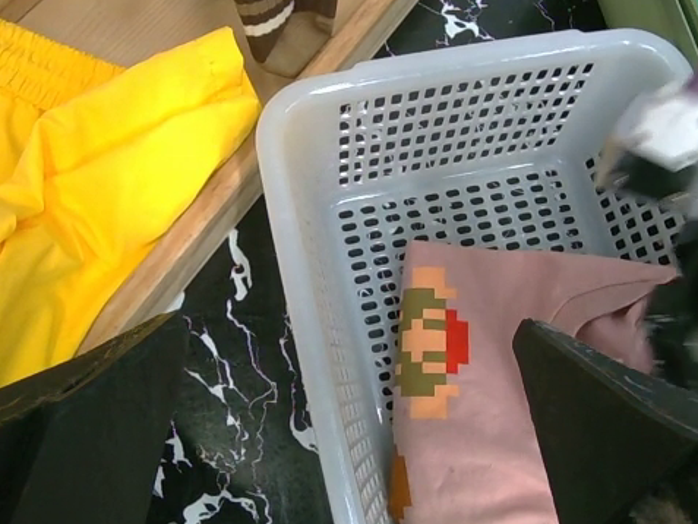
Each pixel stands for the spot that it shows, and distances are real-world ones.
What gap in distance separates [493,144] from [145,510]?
1.111 feet

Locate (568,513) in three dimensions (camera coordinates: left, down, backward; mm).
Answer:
(-44, 51, -114)

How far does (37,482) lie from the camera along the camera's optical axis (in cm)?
8.0

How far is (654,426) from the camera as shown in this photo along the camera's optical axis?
8.2 cm

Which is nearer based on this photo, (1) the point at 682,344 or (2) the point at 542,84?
(1) the point at 682,344

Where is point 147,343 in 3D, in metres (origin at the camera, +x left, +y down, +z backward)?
(0.042, 0.017, -0.120)

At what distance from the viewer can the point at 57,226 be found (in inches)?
12.09

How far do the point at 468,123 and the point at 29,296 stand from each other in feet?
0.905

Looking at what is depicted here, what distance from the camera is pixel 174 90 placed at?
0.323m

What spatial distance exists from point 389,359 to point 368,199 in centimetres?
11.2

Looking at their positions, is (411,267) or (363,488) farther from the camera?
(411,267)

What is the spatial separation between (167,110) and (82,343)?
139 millimetres

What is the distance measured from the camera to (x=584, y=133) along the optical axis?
1.306 ft

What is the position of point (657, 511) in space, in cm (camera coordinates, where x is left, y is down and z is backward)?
(-4.5, 3.6, -8.1)

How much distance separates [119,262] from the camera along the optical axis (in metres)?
0.336

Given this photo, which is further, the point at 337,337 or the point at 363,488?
the point at 337,337

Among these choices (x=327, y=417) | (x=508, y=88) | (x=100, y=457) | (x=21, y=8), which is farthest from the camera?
(x=21, y=8)

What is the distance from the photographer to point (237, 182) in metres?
0.352

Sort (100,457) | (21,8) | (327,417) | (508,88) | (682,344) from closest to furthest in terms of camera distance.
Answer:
(100,457) < (682,344) < (327,417) < (508,88) < (21,8)

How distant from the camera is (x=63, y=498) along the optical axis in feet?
0.287

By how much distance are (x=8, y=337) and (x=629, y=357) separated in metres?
0.332

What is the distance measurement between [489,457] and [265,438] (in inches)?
5.48

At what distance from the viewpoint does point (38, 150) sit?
305 mm
